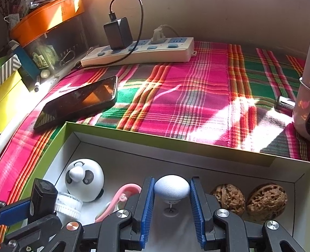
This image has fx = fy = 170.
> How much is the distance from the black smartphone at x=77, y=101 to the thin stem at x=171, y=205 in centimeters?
Around 21.1 cm
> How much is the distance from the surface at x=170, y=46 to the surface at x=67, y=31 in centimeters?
Around 35.9 cm
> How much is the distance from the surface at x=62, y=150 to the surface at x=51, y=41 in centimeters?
Around 39.5 cm
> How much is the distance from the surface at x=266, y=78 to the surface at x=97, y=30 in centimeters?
Around 51.5 cm
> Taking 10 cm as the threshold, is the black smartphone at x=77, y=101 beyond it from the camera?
Yes
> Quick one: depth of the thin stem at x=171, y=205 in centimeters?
Around 12.0 cm
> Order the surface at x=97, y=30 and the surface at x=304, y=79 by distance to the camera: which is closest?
The surface at x=304, y=79
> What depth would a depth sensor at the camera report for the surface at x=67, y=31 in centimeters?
Around 40.4 cm
